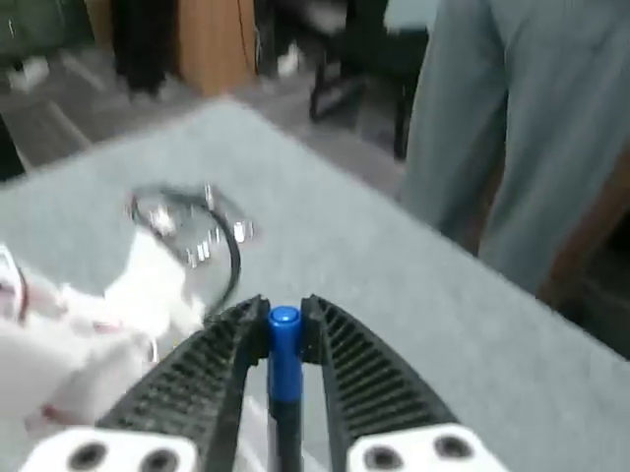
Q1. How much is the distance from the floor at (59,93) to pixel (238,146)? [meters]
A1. 1.80

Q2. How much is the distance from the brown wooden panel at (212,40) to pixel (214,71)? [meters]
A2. 0.14

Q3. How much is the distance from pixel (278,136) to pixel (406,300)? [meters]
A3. 0.32

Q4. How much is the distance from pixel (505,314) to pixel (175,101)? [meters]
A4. 1.90

